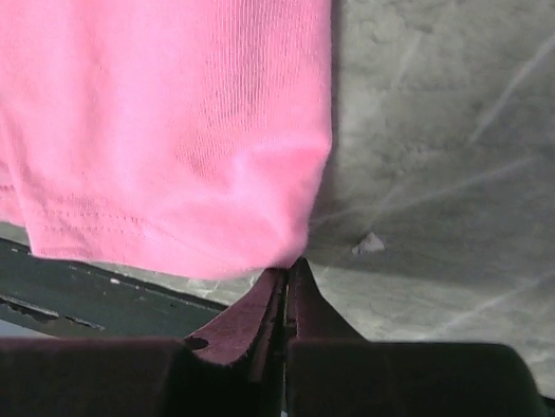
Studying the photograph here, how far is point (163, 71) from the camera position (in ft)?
0.35

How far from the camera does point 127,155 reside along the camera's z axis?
130 millimetres

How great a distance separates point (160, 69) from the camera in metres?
0.11

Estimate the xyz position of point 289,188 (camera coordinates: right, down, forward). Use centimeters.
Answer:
(0.3, -0.5, 11.5)

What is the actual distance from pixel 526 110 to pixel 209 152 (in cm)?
7.9

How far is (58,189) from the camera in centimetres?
15.0

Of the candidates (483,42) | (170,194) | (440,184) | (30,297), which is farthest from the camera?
(30,297)

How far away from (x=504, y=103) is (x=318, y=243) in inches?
2.99

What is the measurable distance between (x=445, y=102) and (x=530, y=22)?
2.2cm

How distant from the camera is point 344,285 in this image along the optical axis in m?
0.16

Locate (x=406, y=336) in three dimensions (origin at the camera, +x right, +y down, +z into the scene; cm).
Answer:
(5.4, 5.3, 16.9)

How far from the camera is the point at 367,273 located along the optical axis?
147 millimetres

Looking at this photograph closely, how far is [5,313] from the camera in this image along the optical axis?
0.31 m

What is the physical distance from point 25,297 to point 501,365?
0.31m

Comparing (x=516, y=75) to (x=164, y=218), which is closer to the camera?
(x=516, y=75)

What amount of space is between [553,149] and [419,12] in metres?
0.04

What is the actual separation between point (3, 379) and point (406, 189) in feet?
0.33

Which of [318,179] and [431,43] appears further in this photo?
[318,179]

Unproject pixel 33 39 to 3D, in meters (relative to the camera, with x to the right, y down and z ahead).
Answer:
(-0.065, -0.045, 0.114)

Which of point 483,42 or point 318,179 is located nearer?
point 483,42

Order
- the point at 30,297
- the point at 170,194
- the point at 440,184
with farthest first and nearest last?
the point at 30,297 > the point at 170,194 > the point at 440,184

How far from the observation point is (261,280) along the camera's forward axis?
11.8cm

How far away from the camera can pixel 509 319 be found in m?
0.14
